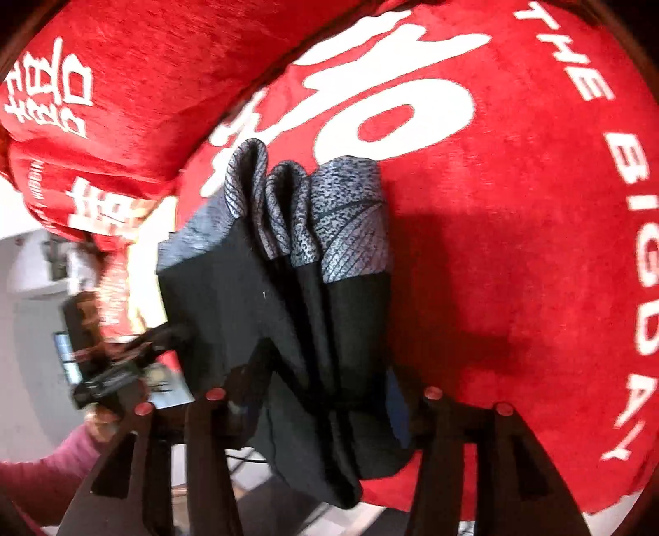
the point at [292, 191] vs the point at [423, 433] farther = the point at [292, 191]
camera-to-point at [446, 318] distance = 11.6 centimeters
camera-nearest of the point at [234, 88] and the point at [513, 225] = the point at [513, 225]
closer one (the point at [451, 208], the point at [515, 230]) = the point at [515, 230]
